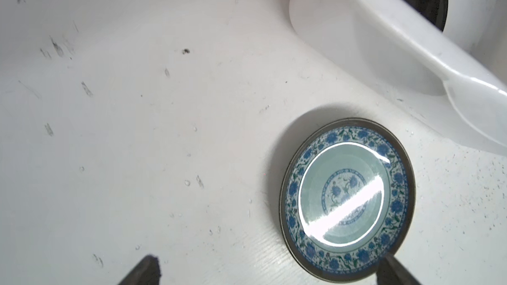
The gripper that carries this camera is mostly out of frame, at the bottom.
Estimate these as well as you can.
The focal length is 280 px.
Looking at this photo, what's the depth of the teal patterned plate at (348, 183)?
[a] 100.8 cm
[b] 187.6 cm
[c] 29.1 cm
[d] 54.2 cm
[c] 29.1 cm
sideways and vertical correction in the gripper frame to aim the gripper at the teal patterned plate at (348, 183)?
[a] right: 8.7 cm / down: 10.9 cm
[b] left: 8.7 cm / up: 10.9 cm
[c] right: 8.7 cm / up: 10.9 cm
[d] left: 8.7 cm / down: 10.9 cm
[a] right: 8.7 cm / down: 10.9 cm
